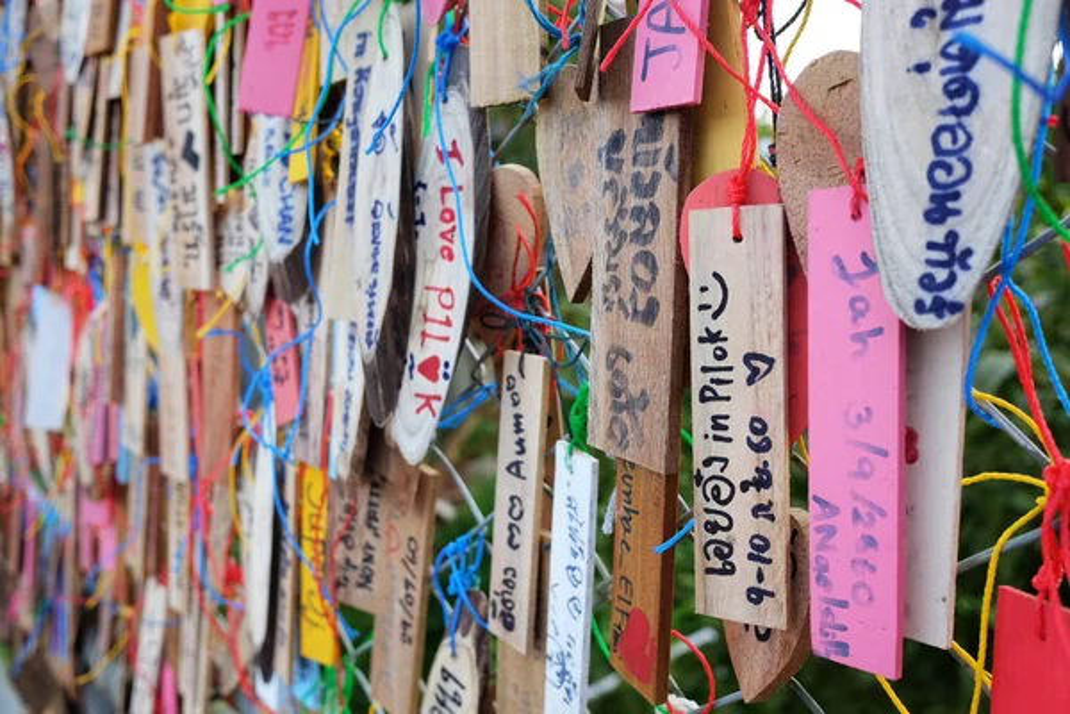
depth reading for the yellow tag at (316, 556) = 84 cm
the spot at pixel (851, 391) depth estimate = 51 cm
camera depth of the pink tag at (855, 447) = 51 cm
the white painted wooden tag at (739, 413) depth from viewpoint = 54 cm
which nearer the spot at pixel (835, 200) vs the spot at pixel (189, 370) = The spot at pixel (835, 200)
